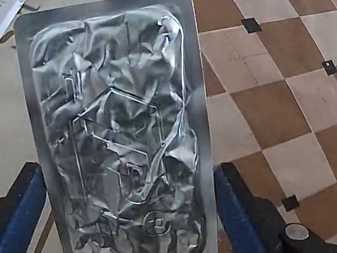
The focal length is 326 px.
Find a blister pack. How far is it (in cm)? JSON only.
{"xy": [120, 136], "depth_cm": 11.5}
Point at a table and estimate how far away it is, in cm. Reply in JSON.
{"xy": [310, 41], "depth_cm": 26.4}
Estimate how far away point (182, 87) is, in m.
0.116
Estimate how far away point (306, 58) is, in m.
0.261
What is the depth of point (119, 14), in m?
0.115
